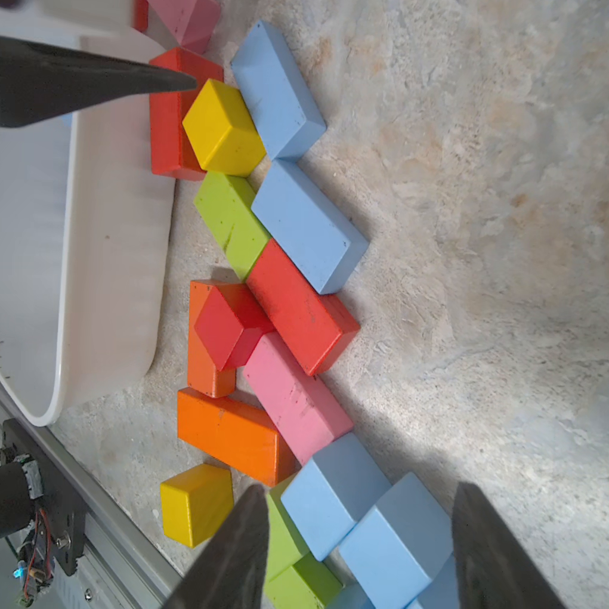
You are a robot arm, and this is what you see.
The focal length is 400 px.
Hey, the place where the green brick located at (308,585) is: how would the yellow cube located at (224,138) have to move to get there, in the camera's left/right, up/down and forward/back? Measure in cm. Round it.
Right by 4 cm; down by 19 cm; back by 1 cm
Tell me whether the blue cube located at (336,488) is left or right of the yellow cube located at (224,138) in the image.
Right
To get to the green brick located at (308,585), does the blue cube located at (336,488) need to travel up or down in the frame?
Down
